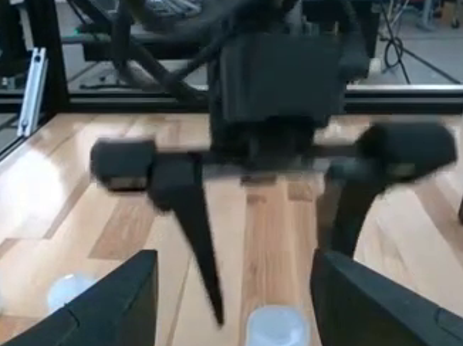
From the hand's current position, the small bottle at (277, 342) is to the right.
Seen from the camera, the small bottle at (277, 342) lies at a depth of 22 cm.
